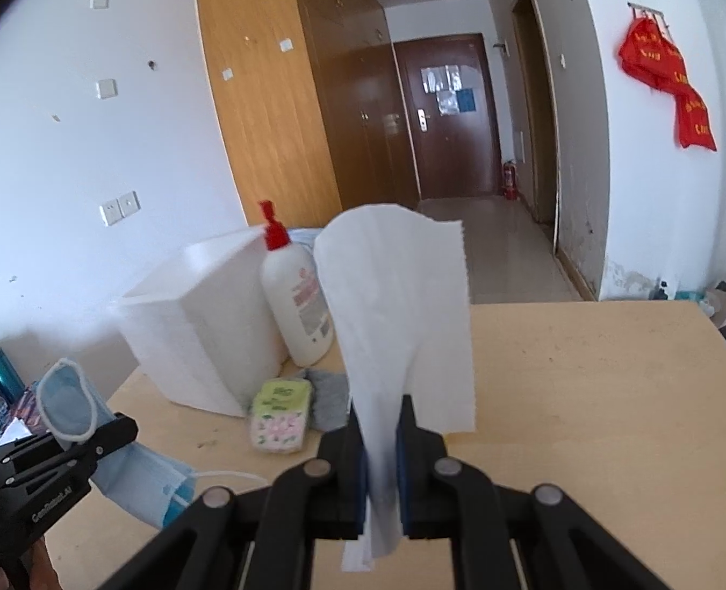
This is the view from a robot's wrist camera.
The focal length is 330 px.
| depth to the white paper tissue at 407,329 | 11.2 centimetres |
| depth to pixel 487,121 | 315.4 centimetres |
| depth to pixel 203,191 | 142.0 centimetres |
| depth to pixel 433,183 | 369.4 centimetres |
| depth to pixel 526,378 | 29.5 centimetres |
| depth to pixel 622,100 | 83.9 centimetres |
